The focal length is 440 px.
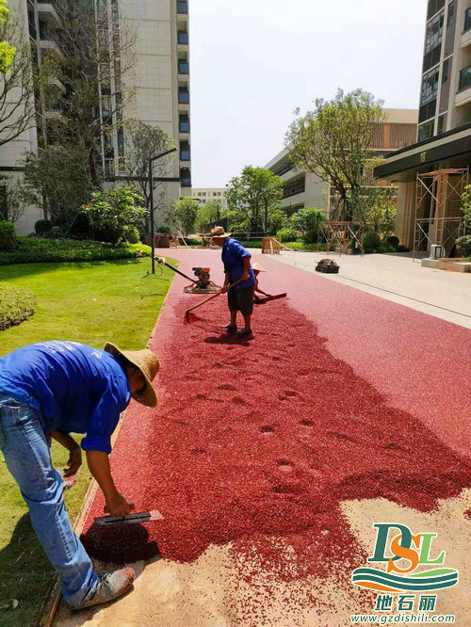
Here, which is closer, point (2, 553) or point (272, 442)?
point (2, 553)

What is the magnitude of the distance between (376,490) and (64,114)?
2823 centimetres

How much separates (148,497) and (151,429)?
40.8 inches

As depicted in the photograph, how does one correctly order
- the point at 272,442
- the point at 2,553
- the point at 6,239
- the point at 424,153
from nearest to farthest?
1. the point at 2,553
2. the point at 272,442
3. the point at 6,239
4. the point at 424,153

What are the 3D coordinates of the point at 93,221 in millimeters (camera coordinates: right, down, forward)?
(-6378, -4132, 19625)

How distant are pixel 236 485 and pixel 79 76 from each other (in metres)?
26.6

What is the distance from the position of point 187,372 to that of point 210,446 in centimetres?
189

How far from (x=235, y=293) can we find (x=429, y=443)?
13.3 feet

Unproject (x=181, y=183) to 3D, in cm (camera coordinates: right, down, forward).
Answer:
(-584, -1407, 4703)

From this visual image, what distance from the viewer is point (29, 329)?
7074mm

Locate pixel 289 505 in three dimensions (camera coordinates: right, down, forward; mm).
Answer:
(364, 1287, 2928)

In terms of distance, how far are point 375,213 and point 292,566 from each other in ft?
120

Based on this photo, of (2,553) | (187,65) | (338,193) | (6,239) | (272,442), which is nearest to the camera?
(2,553)

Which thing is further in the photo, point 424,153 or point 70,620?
point 424,153

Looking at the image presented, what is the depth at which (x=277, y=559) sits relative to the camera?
2.48m

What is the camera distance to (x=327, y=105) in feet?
105

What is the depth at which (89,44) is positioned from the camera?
73.9 feet

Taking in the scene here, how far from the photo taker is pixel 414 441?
3836mm

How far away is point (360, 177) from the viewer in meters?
33.9

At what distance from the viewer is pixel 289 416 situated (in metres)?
4.25

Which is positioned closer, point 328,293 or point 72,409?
point 72,409

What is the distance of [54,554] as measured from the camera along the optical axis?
6.70ft

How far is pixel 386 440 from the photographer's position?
12.6 ft
